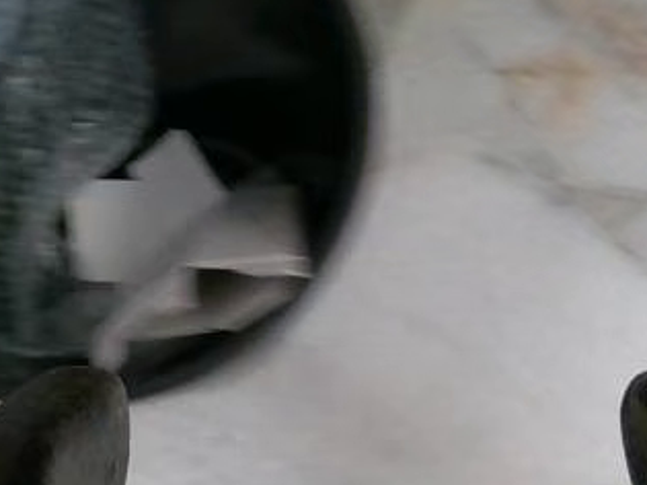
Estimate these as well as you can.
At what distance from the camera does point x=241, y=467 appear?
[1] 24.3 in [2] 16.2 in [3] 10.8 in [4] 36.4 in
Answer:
1
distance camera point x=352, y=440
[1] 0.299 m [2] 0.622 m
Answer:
2
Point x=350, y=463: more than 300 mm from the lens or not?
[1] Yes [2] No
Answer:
1
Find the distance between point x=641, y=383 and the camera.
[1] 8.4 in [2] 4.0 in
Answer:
2
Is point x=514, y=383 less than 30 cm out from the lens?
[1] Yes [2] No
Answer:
2
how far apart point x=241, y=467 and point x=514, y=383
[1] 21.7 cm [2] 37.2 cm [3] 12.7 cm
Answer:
1
